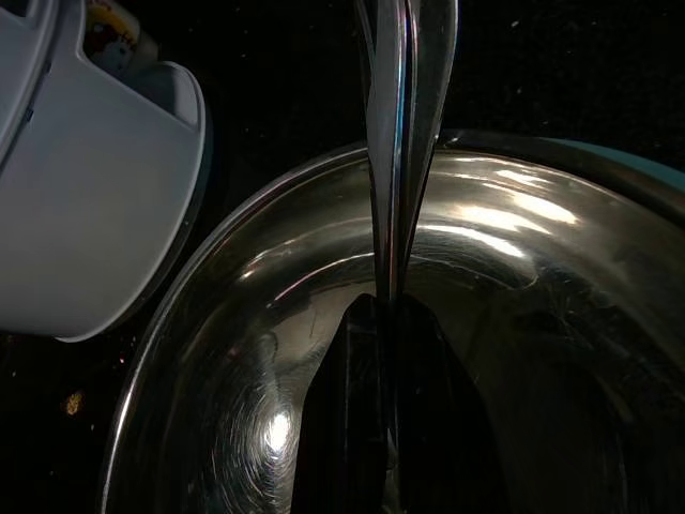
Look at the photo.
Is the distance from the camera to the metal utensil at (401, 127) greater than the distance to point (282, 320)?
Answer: no
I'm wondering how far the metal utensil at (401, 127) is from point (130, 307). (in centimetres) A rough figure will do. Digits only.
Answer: 23
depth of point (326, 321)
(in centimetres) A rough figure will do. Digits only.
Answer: 14
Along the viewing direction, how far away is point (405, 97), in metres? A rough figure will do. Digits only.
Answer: 0.07
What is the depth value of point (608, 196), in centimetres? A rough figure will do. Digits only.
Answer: 10
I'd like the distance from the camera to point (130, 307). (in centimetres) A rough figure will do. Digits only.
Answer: 26
